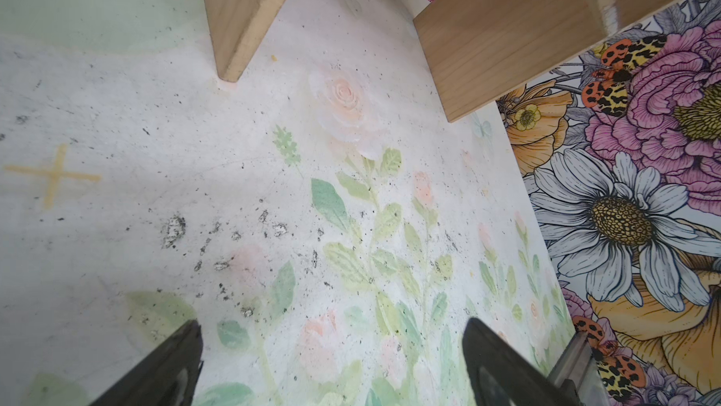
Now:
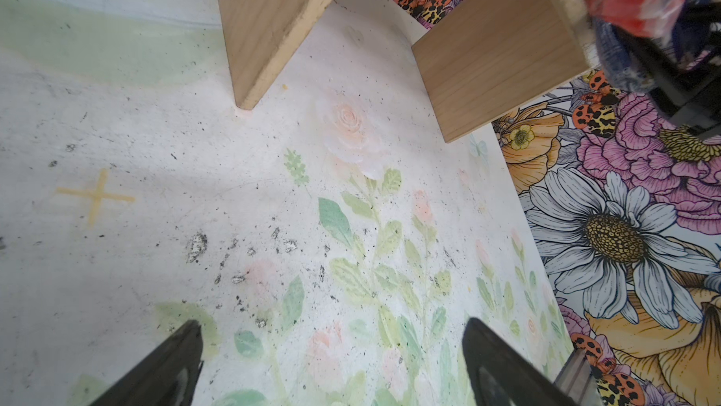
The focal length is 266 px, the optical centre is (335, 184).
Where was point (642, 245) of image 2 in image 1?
[650, 228]
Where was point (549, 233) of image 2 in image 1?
[554, 216]
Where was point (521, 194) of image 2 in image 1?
[526, 176]
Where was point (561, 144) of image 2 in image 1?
[569, 124]
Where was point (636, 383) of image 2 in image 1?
[637, 365]
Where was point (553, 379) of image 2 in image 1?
[554, 363]
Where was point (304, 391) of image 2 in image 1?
[295, 383]
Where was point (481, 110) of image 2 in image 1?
[486, 87]
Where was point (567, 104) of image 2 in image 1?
[577, 81]
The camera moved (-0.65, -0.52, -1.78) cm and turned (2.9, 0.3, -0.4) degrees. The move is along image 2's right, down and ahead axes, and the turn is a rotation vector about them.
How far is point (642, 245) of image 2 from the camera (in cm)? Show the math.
In image 1: (650, 228)
Lens distortion: small
Corrected for the turn = (650, 228) rotated by (-2.9, -0.3, 0.4) degrees = (649, 244)
Shift in x = 649 - 642 = 7 px, too small to triangulate
Depth ≈ 54.6 cm
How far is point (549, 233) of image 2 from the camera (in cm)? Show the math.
In image 1: (554, 216)
Lens distortion: small
Corrected for the turn = (554, 216) rotated by (-2.9, -0.3, 0.4) degrees = (553, 231)
Shift in x = 553 - 549 = 4 px, too small to triangulate
Depth ≈ 66.0 cm
